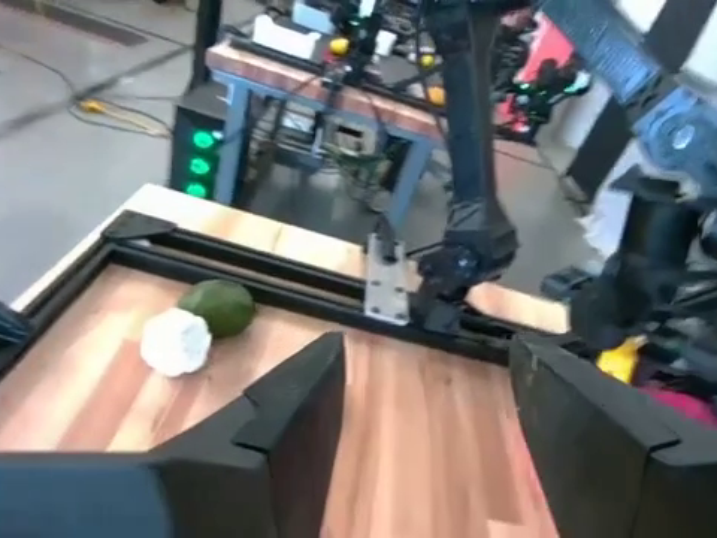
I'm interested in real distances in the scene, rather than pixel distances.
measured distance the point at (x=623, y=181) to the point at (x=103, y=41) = 454.4 cm
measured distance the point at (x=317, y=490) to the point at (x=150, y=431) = 35.7 cm
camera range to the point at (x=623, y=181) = 39.6 cm
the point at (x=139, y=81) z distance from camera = 346.8 cm
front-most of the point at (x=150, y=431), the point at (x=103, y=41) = The point at (x=150, y=431)
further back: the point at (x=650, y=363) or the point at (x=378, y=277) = The point at (x=378, y=277)
